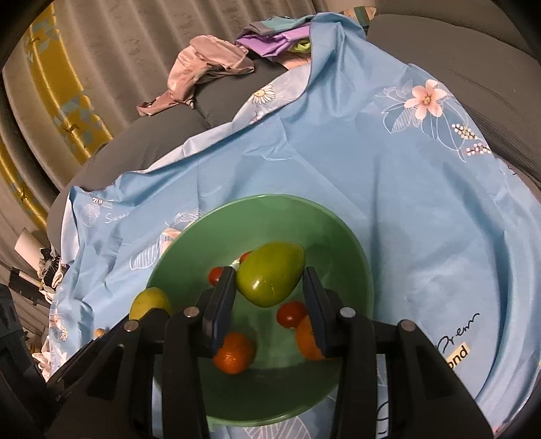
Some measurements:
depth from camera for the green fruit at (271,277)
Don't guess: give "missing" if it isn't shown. 10.3 cm
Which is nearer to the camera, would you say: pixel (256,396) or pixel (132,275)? pixel (256,396)
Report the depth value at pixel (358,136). 37.5 cm
